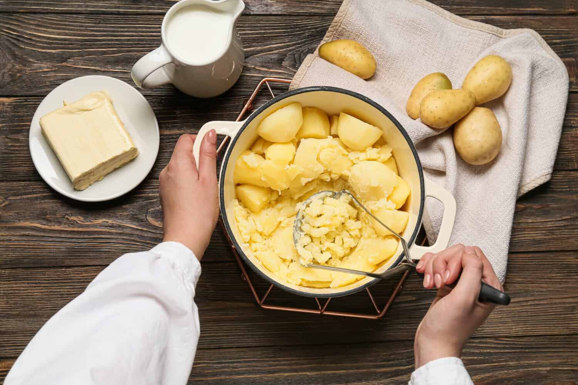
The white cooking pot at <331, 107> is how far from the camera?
Around 0.702 metres
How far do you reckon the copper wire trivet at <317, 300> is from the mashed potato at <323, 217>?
Around 0.132 metres
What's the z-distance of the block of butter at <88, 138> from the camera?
Around 0.737 metres
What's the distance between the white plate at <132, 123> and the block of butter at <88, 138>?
Around 0.058 metres
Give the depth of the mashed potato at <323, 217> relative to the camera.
Around 0.691 metres
